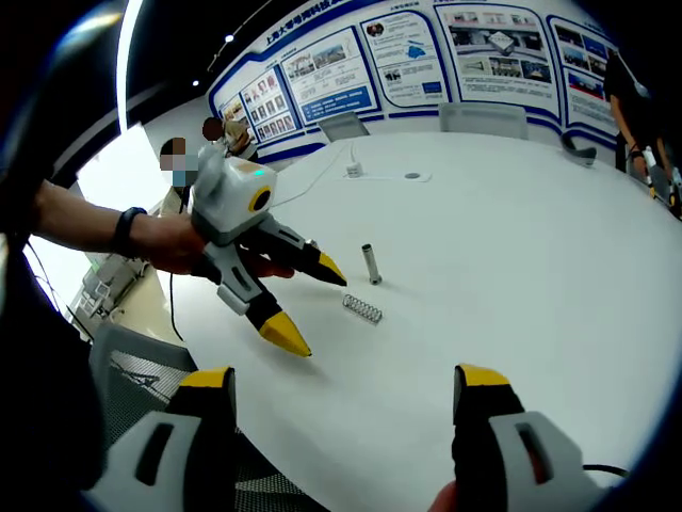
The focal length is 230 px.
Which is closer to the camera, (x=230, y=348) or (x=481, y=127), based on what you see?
(x=230, y=348)

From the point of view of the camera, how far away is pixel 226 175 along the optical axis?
15.5cm

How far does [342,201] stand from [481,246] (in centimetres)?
32.6

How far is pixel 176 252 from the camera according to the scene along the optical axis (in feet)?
0.585

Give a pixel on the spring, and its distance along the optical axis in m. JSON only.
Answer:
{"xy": [361, 309], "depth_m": 0.257}

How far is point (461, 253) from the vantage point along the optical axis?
28.3cm

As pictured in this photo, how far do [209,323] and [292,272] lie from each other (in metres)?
0.195

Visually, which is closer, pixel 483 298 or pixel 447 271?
pixel 483 298

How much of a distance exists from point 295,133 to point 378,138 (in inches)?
92.68

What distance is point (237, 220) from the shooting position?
173 millimetres

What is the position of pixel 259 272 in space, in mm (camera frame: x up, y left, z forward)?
(-9, 99, 246)

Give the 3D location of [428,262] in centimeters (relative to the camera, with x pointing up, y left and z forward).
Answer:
(0.2, -11.3, 28.9)

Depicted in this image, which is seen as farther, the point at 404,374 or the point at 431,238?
the point at 431,238

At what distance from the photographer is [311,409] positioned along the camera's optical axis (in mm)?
186

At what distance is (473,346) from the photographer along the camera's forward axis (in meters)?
0.187

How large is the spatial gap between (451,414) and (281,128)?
11.766 feet

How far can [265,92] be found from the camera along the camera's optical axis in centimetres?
240.8

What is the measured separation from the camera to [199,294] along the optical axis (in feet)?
1.307
